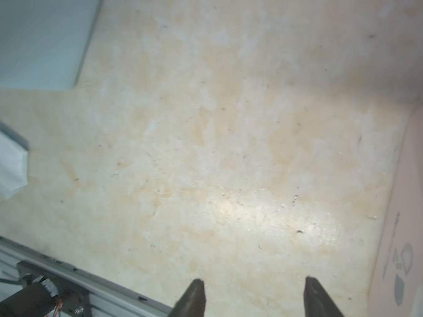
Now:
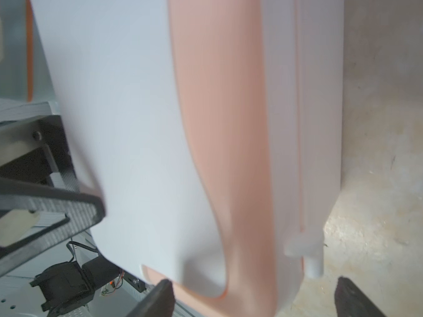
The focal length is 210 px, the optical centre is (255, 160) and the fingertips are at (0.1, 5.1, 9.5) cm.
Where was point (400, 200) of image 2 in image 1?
[367, 177]
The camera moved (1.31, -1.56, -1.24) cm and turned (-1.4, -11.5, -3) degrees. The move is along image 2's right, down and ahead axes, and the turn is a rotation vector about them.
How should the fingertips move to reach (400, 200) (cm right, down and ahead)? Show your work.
Match in image 1: (367, 177)
Lens distortion: small
With the camera's turn undone = (367, 177) rotated by (1.4, 11.5, 3) degrees = (427, 182)
Parallax in x = 427 − 400 = 27 px
Pixels from centre = 427 − 255 = 172 px
Depth = (focal length × move right − pixels from centre × move ahead) ÷ parallax = (210 × 1.31 − 172 × (-1.24)) ÷ 27 = (275.1 − (-213.28)) ÷ 27 = 488.38 ÷ 27 = 18.1 cm
Right of the camera ≈ 12.5 cm
Down from the camera ≈ 3.2 cm
Offset = (right, down, depth) − fingertips = (12.5, 3.2, 18.1) − (0.1, 5.1, 9.5) = (12.4, -1.9, 8.6) cm
Is that point where the fingertips would close? no
